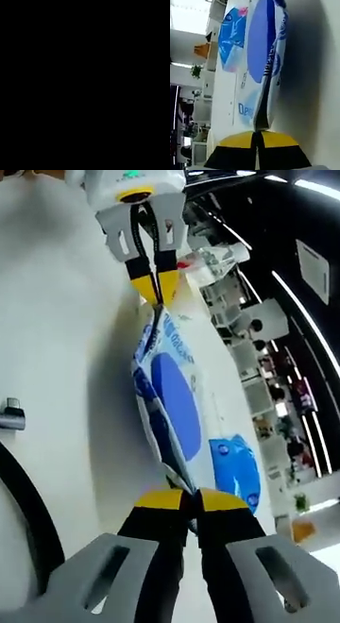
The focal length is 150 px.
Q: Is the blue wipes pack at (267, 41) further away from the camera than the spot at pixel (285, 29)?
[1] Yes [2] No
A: [1] Yes
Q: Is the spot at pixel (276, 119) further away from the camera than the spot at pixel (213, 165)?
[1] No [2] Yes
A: [2] Yes
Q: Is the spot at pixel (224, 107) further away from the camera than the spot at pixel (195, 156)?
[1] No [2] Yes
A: [1] No
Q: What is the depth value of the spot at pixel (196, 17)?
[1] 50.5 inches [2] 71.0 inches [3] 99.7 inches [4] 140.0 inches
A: [4] 140.0 inches
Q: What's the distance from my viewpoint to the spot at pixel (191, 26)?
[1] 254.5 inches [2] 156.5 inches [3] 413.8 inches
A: [2] 156.5 inches
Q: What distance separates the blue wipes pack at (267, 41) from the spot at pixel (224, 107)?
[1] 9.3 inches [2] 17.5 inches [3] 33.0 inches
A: [2] 17.5 inches
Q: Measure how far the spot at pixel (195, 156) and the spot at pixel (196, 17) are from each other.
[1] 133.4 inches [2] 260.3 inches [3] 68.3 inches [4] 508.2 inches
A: [1] 133.4 inches
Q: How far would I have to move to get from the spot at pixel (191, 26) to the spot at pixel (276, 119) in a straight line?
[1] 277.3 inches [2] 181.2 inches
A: [2] 181.2 inches
